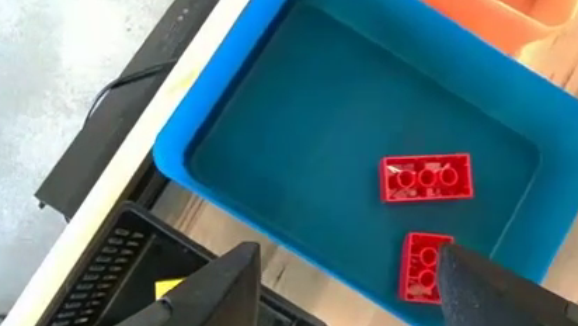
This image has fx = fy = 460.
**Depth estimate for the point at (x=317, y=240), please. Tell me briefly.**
34 centimetres from the camera.

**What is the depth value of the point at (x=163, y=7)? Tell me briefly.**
Estimated at 132 centimetres.

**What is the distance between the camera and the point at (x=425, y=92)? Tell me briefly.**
That's 36 centimetres.

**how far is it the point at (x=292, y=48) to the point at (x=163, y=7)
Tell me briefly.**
I get 107 centimetres.

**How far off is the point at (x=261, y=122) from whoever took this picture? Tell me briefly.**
35 centimetres from the camera.

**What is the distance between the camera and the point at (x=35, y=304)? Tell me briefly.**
I'd estimate 33 centimetres.

